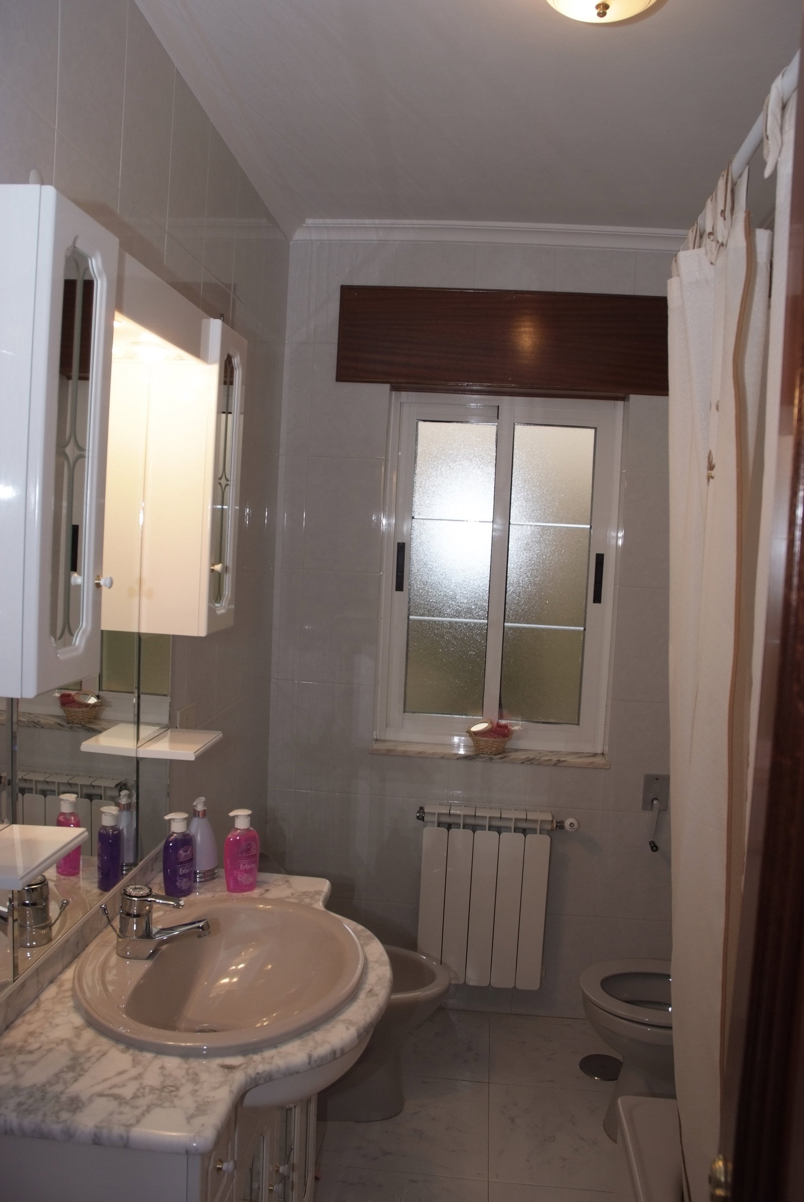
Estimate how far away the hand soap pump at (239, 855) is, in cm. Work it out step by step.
Opposite edges: (241, 808), (241, 892)
True size ≈ 16.9 cm
Apparent size = 892 - 808 = 84 px
Focal length ≈ 900 px
Depth = focal length · true size / apparent size = 900 · 16.9 / 84 = 181.1 cm
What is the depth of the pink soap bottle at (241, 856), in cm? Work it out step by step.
Opposite edges: (241, 809), (241, 892)
True size ≈ 16.9 cm
Apparent size = 892 - 809 = 83 px
Depth = focal length · true size / apparent size = 900 · 16.9 / 83 = 183.3 cm
